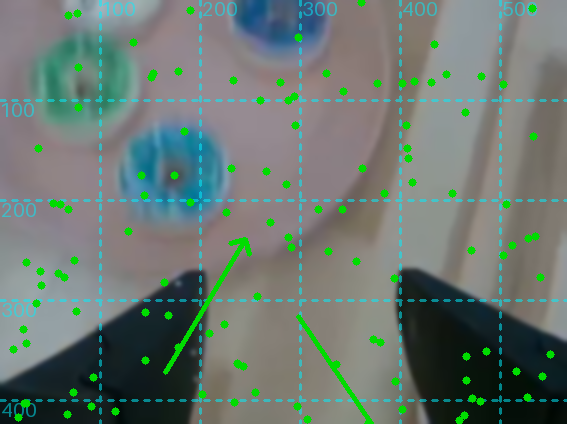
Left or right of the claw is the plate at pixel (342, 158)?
Right

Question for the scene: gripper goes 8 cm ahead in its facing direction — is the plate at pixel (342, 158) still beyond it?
Yes

